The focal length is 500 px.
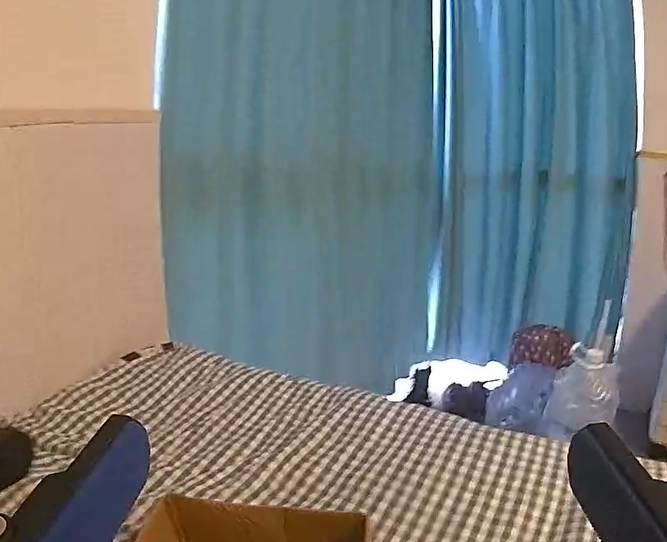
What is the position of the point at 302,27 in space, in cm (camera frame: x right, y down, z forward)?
(-10.1, -72.8, 138.6)

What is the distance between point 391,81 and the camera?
188.6cm

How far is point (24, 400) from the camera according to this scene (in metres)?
0.757

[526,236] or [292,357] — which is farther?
[526,236]

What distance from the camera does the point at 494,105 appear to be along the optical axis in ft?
7.240

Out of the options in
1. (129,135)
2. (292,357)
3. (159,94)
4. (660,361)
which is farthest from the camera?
(660,361)

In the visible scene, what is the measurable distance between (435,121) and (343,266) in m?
0.987

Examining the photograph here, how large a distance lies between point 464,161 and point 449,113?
244mm

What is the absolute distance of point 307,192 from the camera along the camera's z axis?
1534 millimetres

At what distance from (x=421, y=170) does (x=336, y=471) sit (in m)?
1.784

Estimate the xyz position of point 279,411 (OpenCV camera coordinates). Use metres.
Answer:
(-0.092, 0.233, 0.815)

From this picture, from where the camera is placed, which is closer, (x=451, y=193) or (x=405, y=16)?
(x=405, y=16)

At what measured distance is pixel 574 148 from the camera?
2.083 m

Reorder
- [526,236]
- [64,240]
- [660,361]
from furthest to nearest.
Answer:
[526,236] → [660,361] → [64,240]

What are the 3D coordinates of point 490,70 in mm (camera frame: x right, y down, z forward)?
(736, -954, 2180)

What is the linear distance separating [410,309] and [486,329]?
446mm

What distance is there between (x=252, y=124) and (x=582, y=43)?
64.15 inches

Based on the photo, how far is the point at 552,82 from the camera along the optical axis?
206.9 cm

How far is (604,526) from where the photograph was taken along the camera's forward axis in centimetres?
8.2

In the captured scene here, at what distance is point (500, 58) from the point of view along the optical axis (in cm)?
214.8

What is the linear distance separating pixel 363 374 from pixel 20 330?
4.699ft

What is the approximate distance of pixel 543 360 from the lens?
2123 millimetres

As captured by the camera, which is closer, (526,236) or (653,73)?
(653,73)
